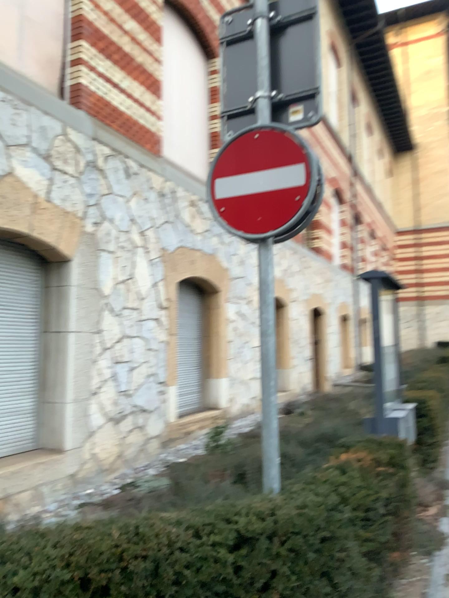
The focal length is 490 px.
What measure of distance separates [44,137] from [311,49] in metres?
3.00

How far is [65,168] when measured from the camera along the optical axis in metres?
4.77

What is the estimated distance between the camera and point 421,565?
127 inches

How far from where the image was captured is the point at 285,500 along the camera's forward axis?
6.96 feet

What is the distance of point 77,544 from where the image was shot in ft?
5.30

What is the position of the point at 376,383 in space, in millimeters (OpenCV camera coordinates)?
(1238, 734, 4000)

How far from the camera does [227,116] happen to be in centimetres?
270

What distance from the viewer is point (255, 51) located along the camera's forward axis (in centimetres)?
255

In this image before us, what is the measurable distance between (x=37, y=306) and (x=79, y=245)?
0.71m

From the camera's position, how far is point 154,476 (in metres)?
4.28

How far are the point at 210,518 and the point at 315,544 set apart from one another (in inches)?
18.8

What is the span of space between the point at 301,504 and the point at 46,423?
10.8 ft

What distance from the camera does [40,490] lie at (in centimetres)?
421

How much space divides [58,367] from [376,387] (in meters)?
2.89

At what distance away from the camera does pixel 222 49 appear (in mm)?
2768

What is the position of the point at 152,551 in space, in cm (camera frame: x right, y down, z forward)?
(-23, 85, 162)

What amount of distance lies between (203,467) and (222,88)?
3.14m

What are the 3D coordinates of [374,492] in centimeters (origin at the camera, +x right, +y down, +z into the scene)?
(80, 106, 261)
